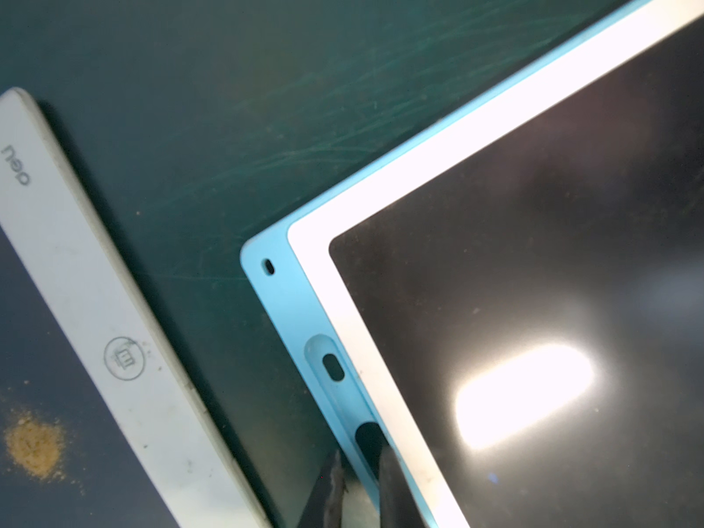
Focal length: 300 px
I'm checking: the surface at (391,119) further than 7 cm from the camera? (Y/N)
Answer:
Y
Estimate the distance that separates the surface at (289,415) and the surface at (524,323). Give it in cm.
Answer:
about 7.8 cm
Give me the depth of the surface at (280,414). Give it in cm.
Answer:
about 9.4 cm
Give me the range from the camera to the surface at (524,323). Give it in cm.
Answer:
about 8.6 cm
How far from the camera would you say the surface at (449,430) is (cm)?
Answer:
about 8.9 cm
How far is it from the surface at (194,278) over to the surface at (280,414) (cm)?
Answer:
about 4.9 cm
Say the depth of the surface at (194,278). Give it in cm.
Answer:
about 9.4 cm
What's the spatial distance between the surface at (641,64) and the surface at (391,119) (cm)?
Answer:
about 6.7 cm
